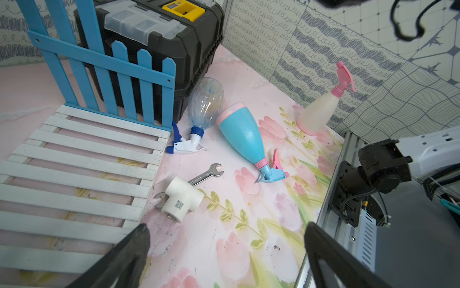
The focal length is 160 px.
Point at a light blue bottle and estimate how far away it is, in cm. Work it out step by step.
Location: (242, 135)
Edges: (226, 108), (276, 181)
Size in the image = √((276 − 226)² + (181 − 108)²) = 88 px
Real size ≈ 19.8 cm
Depth = focal length × real size / size in the image = 160 × 19.8 / 88 = 36.0 cm
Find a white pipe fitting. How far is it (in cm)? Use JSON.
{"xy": [182, 197], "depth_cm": 26.8}
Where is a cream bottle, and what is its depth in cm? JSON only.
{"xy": [321, 112], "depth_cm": 50.9}
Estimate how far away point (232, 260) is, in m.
0.269
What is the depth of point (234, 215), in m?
0.315
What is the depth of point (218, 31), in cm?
49.6
